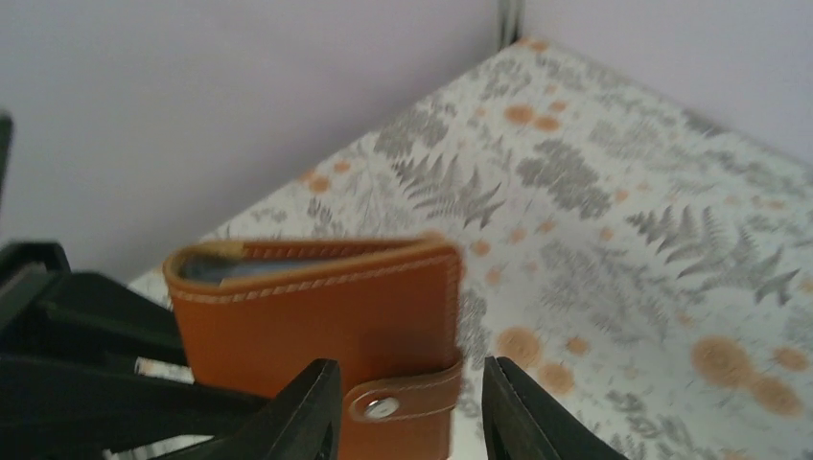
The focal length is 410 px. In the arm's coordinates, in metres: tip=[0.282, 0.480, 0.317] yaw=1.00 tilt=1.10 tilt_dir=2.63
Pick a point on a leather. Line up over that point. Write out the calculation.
Leather: pixel (360, 309)
Where the gripper would land: (435, 428)
Gap right in the image ≈ -0.014 m
Gap up in the image ≈ 0.017 m
Image right, in the arm's axes = (cos(yaw), sin(yaw)) = (cos(1.00), sin(1.00)) = (0.540, 0.841)
Image up, in the arm's axes = (-sin(yaw), cos(yaw)) = (-0.841, 0.540)
Move = gap right · image right + gap up · image up = -0.014 · (0.540, 0.841) + 0.017 · (-0.841, 0.540) = (-0.022, -0.003) m
Goal = tip + move = (0.282, 0.480) + (-0.022, -0.003) = (0.260, 0.477) m
Length of the move = √((-0.022)² + (-0.003)²) = 0.022 m
Lined up before the move (within 0.02 m)? 0.022 ≥ 0.02, so no
